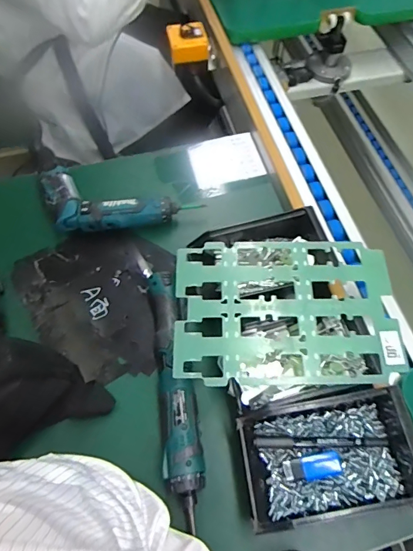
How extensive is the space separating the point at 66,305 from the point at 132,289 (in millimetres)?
91

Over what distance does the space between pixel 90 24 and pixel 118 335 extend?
546mm

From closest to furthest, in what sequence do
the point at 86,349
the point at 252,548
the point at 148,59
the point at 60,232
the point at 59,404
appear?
the point at 252,548 < the point at 59,404 < the point at 86,349 < the point at 60,232 < the point at 148,59

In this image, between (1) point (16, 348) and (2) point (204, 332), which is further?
(1) point (16, 348)

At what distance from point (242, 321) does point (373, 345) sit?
0.480 ft

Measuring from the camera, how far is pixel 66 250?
1.936 feet

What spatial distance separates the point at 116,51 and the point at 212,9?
218 mm

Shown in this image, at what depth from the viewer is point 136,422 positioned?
1.615ft

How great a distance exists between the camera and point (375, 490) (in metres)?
0.405

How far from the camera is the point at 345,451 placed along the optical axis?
1.404ft

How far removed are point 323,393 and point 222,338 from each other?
0.402ft

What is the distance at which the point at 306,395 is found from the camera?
439 mm

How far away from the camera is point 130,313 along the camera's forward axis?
0.541m

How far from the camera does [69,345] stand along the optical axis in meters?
0.533

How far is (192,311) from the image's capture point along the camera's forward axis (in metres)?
0.457

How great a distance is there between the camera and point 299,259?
0.480 m

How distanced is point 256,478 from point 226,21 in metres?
0.805

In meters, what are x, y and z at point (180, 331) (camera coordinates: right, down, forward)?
(-0.028, 0.060, 0.449)

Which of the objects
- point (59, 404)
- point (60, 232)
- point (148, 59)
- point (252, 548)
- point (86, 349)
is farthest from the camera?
point (148, 59)

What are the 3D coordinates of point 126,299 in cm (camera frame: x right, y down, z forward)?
(-10.8, 3.1, 55.3)

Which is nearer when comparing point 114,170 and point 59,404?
point 59,404

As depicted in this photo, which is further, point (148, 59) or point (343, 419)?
point (148, 59)

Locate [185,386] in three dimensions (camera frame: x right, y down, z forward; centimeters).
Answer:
(-2.3, 12.5, 46.8)
